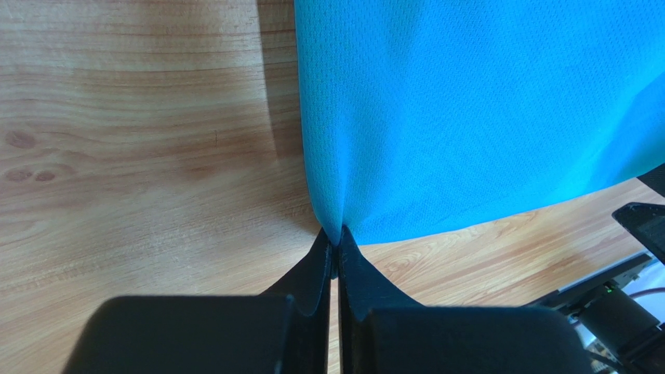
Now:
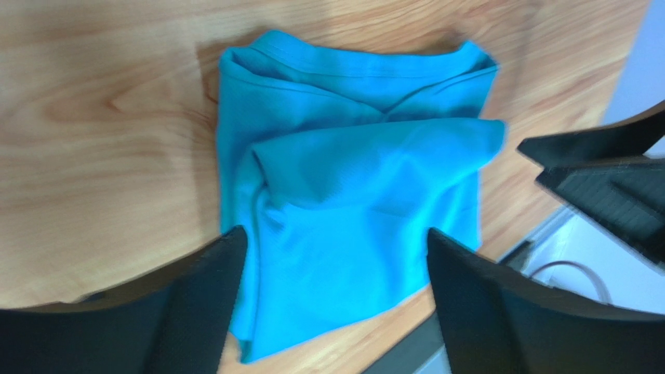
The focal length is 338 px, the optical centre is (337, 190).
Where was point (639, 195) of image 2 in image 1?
out of view
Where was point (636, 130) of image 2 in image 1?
out of view
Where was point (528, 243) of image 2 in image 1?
[644, 258]
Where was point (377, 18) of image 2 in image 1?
out of view
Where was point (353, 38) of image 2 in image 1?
out of view
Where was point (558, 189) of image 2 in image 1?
moved
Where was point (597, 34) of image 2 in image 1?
out of view
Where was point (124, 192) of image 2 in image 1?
out of view
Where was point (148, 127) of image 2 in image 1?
out of view
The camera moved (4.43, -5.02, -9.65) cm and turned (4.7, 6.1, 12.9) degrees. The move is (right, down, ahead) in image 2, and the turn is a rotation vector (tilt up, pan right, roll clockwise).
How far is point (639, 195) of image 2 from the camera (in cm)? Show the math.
Same point in image 1: out of view, so can't triangulate
Depth ≈ 18.2 cm
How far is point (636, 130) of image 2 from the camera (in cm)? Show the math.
Same point in image 1: out of view, so can't triangulate
Depth ≈ 25.1 cm
